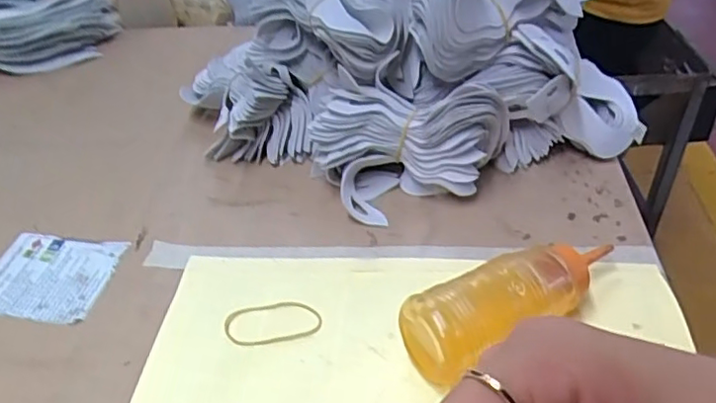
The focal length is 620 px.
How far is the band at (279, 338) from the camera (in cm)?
38.1
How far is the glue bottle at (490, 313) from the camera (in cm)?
36.1
